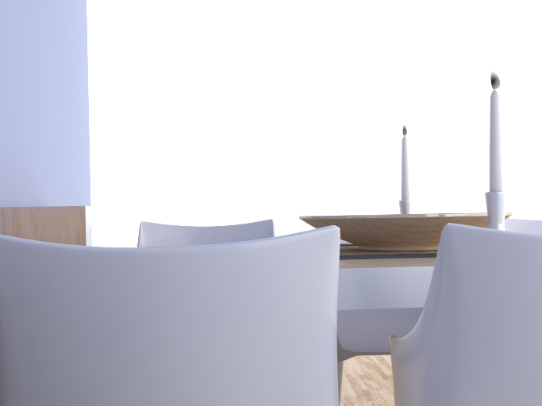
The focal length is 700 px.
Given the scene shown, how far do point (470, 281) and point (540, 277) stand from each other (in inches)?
3.4

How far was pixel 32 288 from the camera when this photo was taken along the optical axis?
2.79 feet

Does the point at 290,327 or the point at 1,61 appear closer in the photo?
the point at 290,327

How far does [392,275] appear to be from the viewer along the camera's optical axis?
113cm

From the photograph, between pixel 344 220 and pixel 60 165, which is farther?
pixel 60 165

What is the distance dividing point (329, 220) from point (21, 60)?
1.96 meters

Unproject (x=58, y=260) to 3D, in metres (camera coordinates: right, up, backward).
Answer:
(-0.25, -0.07, -0.83)

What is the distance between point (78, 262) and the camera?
0.83 metres

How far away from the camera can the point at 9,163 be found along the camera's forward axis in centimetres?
278

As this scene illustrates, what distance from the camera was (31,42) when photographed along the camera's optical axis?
3.11 meters

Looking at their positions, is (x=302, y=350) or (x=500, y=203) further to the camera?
(x=500, y=203)

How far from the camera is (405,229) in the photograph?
144 cm

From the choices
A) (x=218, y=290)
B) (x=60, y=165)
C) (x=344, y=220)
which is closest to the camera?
(x=218, y=290)

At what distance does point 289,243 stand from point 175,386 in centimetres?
22

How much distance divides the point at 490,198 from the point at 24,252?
2.63 feet

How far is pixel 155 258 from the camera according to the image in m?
0.82

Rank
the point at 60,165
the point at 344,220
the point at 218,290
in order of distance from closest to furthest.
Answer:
the point at 218,290, the point at 344,220, the point at 60,165

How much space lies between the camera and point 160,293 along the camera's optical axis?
2.71ft

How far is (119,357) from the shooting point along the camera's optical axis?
84 centimetres

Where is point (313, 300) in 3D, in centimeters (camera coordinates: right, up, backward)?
(5, -12, -88)

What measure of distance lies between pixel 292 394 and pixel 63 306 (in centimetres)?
30

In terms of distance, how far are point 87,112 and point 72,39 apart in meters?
0.47

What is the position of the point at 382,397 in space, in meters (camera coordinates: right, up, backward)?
(0.48, -0.85, -3.02)
